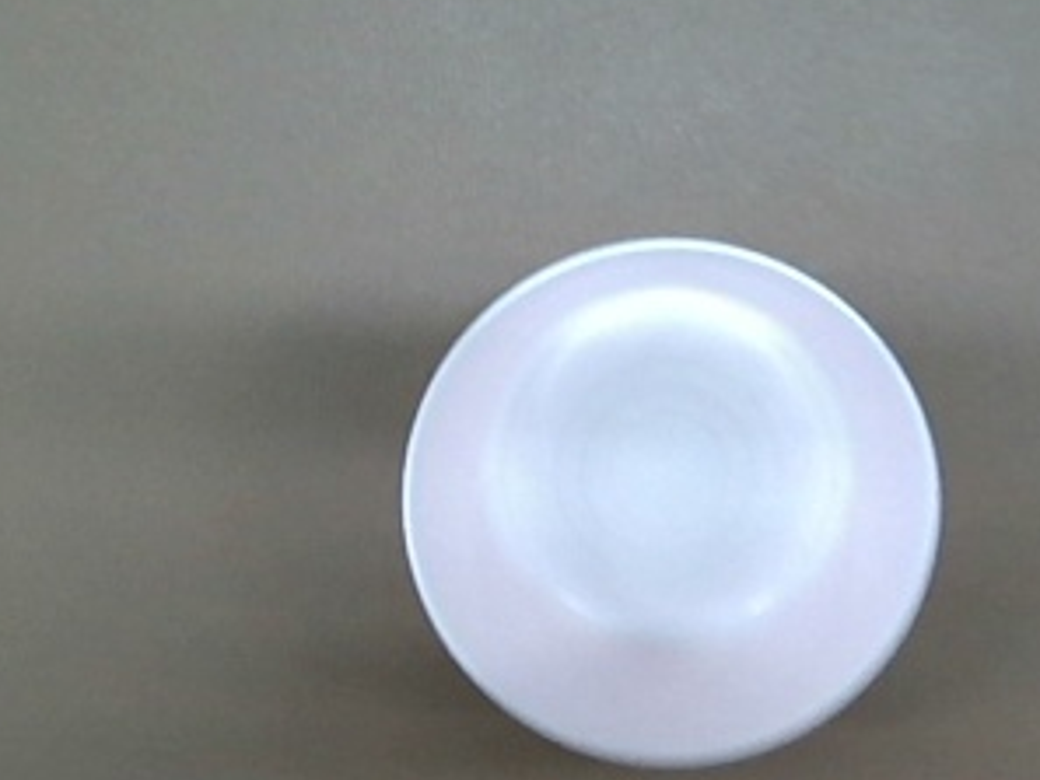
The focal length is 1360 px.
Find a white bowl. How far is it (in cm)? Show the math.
Pixel: (674, 498)
Endpoints: (404, 503), (936, 503)
Span in the image = 936 − 404 = 532 px
Real span ≈ 12.6 cm
Distance from the camera = focal length × real span / span in the image = 1360 × 12.6 / 532 = 32.2 cm
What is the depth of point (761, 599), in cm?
33.3
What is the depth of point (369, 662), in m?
0.357
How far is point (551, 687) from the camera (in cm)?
32.8
